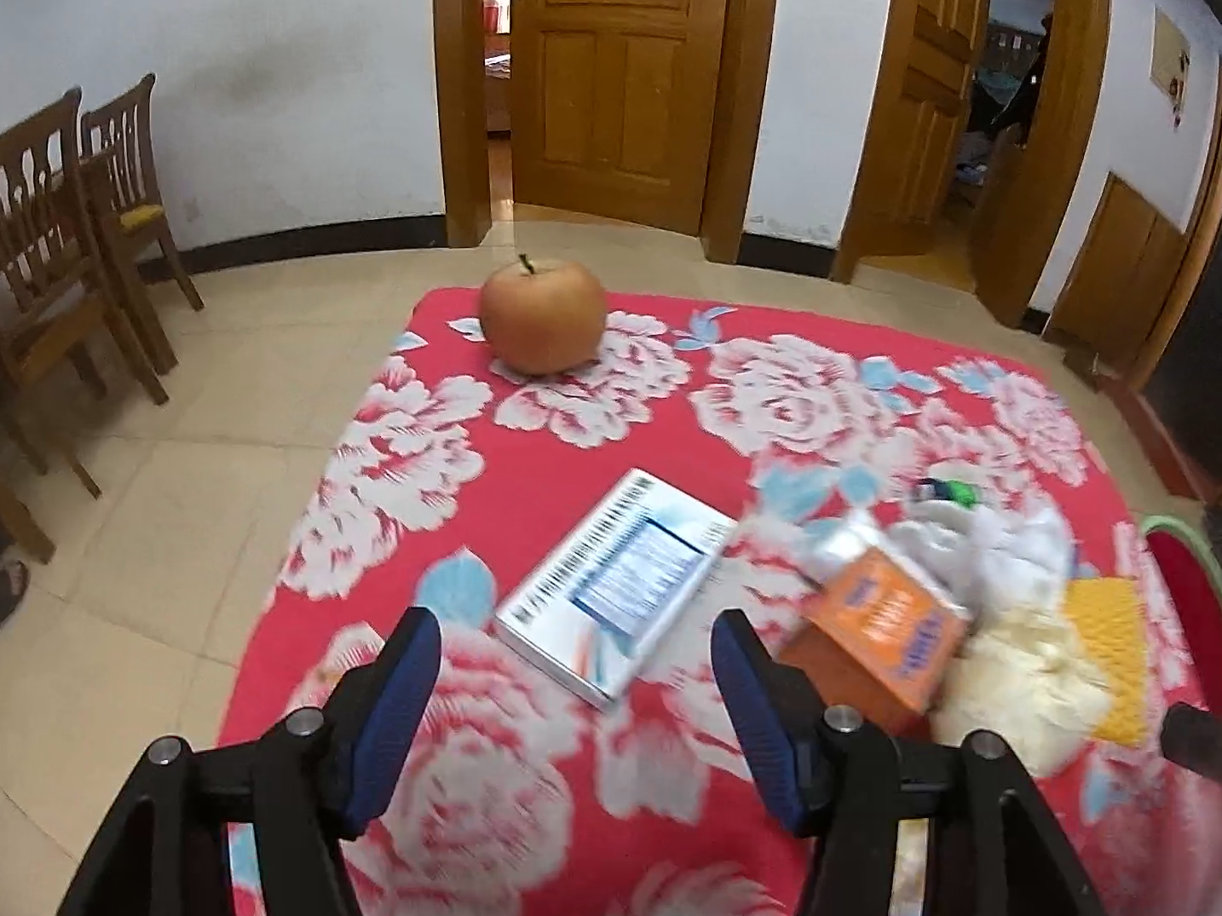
The apple has a depth from the camera of 0.255 metres.
The orange carton sits 0.140 metres from the camera.
In this image, the depth of the white-and-blue flat box is roughly 0.183 metres.
The red floral tablecloth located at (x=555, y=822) is at a depth of 0.142 metres.
The physical width of the apple comes out to 0.069 metres.
